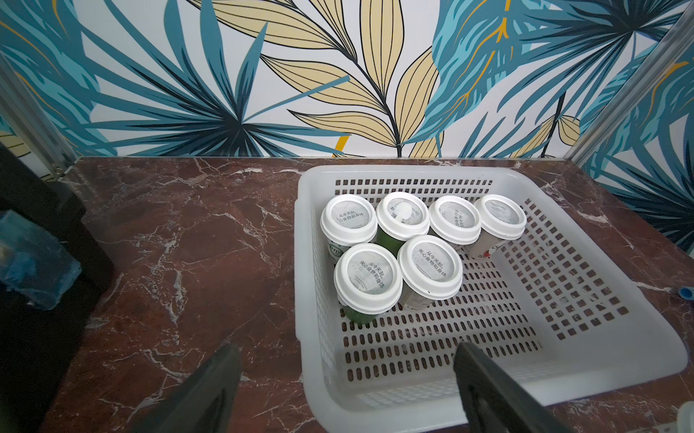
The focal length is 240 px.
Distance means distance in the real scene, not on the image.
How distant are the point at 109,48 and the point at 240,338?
0.442 meters

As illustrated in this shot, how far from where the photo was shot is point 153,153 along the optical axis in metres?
0.479

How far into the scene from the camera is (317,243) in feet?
0.912

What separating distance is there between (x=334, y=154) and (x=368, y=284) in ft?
1.202

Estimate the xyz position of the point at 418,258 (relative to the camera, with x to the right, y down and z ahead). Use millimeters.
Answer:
(83, 47, 282)

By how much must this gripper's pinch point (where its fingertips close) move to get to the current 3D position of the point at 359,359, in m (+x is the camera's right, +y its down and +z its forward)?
(0.015, 0.101, 0.176)

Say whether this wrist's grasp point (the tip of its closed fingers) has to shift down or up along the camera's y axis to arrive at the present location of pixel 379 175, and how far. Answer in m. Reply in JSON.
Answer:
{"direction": "up", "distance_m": 0.102}

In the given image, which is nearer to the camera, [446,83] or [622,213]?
[446,83]

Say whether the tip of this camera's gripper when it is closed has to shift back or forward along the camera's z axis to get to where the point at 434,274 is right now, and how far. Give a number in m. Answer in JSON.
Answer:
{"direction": "forward", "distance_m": 0.177}

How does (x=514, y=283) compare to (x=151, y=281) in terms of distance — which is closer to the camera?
(x=151, y=281)

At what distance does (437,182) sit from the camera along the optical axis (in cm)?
36.2

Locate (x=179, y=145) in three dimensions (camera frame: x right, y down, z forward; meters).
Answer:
(-0.328, -0.128, 0.477)

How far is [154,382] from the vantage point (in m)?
0.239

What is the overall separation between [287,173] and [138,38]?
11.10 inches

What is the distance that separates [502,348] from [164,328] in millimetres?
398

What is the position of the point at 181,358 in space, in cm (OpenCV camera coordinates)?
(-17.3, 14.1, 25.4)

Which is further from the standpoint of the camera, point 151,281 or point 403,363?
point 151,281

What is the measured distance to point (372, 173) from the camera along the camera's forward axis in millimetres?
337

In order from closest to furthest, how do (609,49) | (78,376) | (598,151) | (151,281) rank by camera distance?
(78,376) < (151,281) < (609,49) < (598,151)

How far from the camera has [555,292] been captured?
316mm

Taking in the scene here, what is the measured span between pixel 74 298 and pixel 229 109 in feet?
1.116

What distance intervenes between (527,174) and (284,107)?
0.575 metres

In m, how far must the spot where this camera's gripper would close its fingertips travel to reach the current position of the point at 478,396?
0.046

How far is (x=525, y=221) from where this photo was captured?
13.13 inches

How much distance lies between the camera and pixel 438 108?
53.1cm

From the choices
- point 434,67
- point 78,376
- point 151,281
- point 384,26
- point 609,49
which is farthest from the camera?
point 609,49

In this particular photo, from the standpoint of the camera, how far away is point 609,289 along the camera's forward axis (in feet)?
0.884
